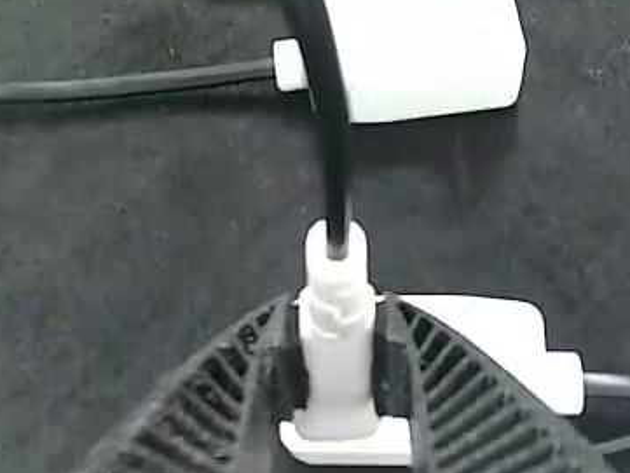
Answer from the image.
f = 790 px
### is the camera less than 0.087 meters away from the smooth plastic plug at (337, 377)
no

### distance from camera to the spot at (571, 75)? Tell me briefly.
0.186 meters, roughly.

### Compute the norm of the vector from the spot at (575, 278) to the smooth plastic plug at (337, 377). Tell me briefly.
Somewhere around 0.067 meters.

